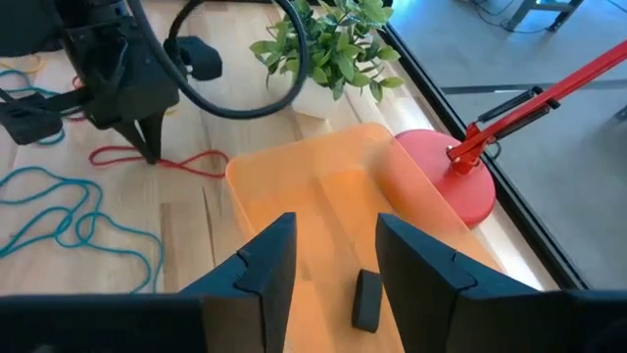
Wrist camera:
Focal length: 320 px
How much should the claw move across and up or down to aim at the small dark block near (368, 290)? Give it in mm.
Answer: right by 41 millimeters, down by 145 millimeters
hand lined up w/ the orange bin near (340, 176) to within 51 millimeters?
Answer: nope
How far ahead of the fingertips is the small dark block near (368, 290), measured along the gripper's pointing direction? Give it in mm.
Answer: about 139 millimeters
